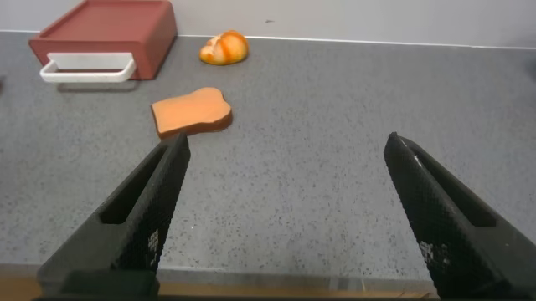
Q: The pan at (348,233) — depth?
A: I can't spot any pan.
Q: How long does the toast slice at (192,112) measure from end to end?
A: The estimate for the length of the toast slice at (192,112) is 4.6 in.
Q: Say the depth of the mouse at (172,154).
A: I can't see the mouse here.
